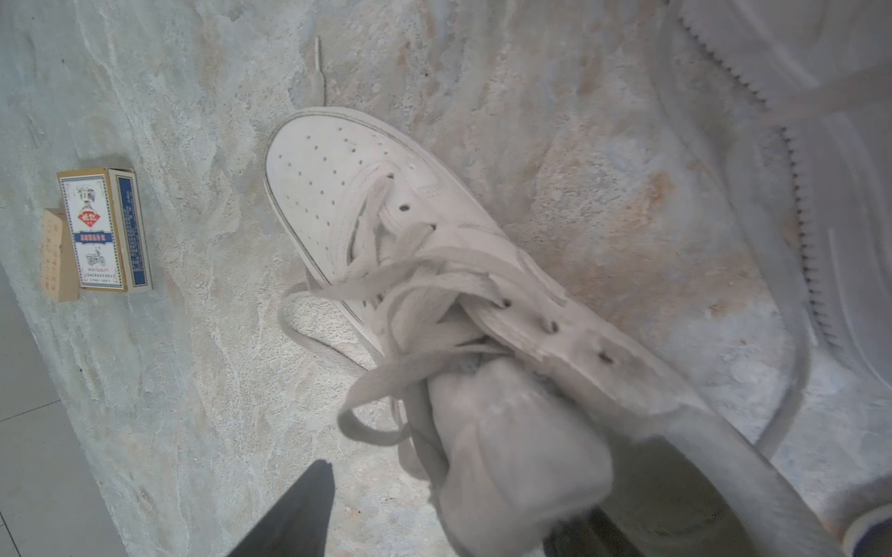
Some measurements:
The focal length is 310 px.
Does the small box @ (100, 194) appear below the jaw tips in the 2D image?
No.
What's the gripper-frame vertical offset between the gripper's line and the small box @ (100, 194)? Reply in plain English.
Go 4.6 cm up.
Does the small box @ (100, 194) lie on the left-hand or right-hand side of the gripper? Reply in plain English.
That's left.
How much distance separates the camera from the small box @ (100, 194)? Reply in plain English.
The camera is 22.8 cm from the small box @ (100, 194).
